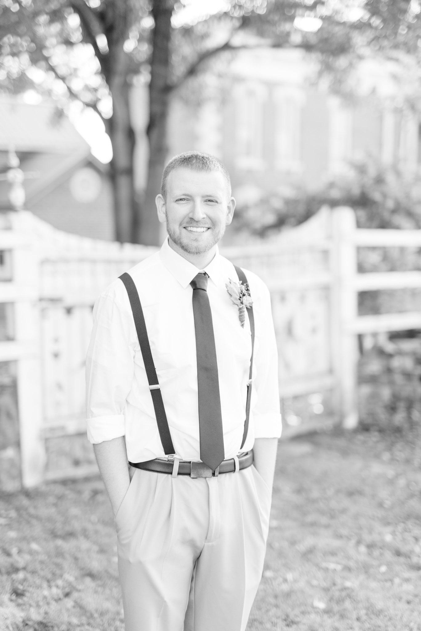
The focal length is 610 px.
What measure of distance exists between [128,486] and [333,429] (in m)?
4.40

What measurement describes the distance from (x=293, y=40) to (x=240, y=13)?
1001mm

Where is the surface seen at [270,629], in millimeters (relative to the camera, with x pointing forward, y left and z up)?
(2838, -279, -1464)

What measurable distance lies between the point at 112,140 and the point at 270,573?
5.57m

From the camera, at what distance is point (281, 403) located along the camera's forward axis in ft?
19.1

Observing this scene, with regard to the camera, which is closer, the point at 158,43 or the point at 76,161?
the point at 158,43

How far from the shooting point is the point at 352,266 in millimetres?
6121

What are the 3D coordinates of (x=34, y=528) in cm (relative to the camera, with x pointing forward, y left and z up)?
(373, 108, -130)

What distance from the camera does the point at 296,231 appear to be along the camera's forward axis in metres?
6.10

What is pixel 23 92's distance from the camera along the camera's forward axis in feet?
24.3

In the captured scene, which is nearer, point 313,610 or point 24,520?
point 313,610

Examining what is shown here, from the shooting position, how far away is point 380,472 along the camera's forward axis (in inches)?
193

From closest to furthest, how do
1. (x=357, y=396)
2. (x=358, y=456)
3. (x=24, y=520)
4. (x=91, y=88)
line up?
(x=24, y=520) → (x=358, y=456) → (x=357, y=396) → (x=91, y=88)

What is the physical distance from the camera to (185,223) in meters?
1.94

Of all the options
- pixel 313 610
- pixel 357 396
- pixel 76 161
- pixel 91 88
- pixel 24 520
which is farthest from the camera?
pixel 76 161

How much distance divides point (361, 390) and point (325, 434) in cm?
77

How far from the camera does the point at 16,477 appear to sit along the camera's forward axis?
4430 millimetres

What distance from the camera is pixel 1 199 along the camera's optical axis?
16.7 meters

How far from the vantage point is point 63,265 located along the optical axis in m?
4.58

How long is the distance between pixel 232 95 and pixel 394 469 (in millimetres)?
12696

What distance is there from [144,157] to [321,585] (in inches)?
577

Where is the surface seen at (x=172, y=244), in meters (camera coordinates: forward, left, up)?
(2.05, 0.13, 0.24)

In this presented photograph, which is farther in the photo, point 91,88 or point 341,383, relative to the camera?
point 91,88
